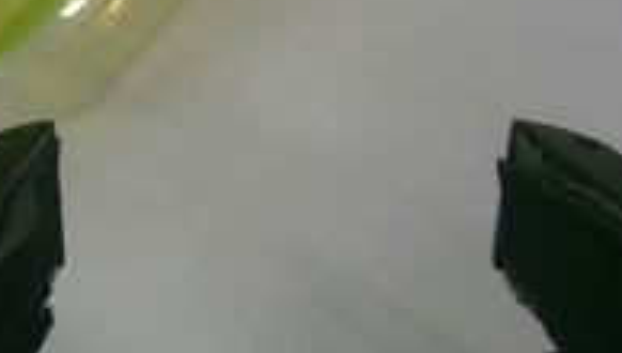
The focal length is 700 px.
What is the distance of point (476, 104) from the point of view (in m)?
0.183

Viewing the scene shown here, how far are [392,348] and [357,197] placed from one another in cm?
3.7

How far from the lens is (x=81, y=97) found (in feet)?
0.670

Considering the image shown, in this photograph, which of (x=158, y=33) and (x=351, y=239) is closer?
(x=351, y=239)

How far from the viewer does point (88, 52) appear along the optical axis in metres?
0.211

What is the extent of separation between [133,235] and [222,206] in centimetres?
2.5

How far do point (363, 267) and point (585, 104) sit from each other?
6.7 centimetres

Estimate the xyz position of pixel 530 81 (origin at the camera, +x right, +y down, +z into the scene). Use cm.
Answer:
(5.5, -2.4, 18.3)

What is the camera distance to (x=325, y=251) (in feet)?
0.566

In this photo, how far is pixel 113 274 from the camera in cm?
17.9

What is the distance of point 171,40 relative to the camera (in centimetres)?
20.8

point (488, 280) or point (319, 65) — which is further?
point (319, 65)

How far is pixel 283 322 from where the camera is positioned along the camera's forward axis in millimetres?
167

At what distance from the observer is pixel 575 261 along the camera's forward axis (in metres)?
0.085

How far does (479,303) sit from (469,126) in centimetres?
4.4

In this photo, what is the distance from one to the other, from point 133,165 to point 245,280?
0.048 m

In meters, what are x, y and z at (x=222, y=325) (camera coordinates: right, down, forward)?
(-0.022, 0.036, 0.169)

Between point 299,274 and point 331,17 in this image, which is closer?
point 299,274

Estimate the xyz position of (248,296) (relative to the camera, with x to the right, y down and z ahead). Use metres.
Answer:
(-0.016, 0.029, 0.171)

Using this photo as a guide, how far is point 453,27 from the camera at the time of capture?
0.193 m

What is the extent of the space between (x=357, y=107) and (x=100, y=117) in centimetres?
7.5
